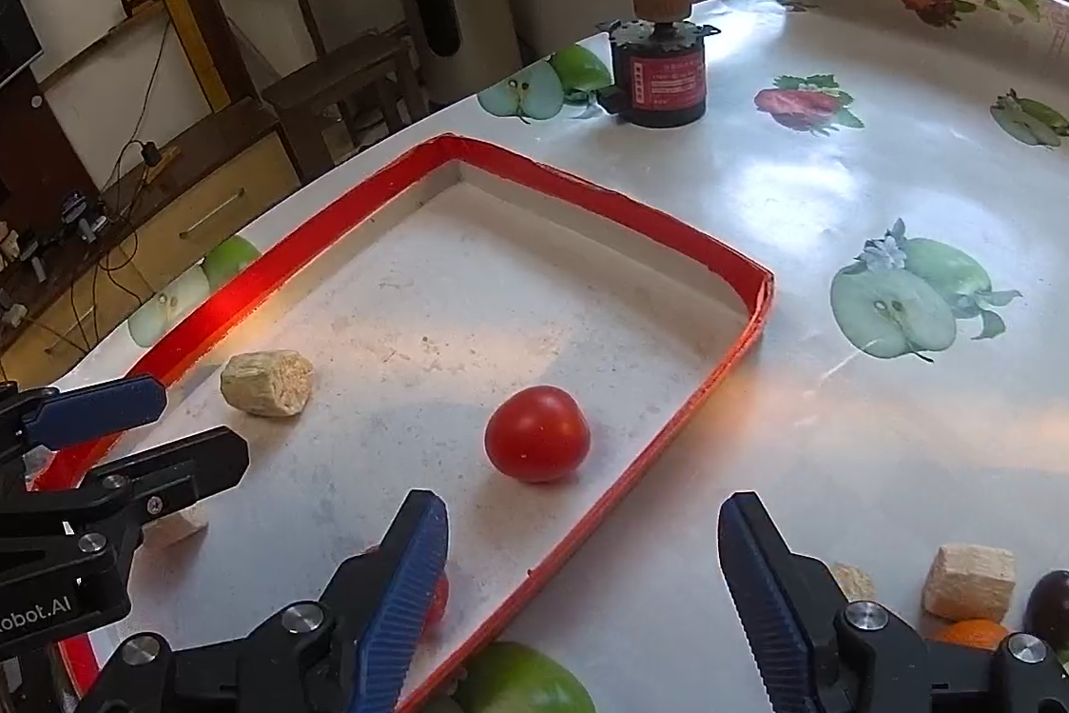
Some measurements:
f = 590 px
Dragging a cursor across the photo from the left edge to the right edge, which would it pass first, the red tomato near (534, 437) or the orange near (983, 630)? Answer: the red tomato
Scanning the image left to right, which of the orange near (983, 630) or the red tomato near (534, 437) would the arm reach last? Answer: the orange
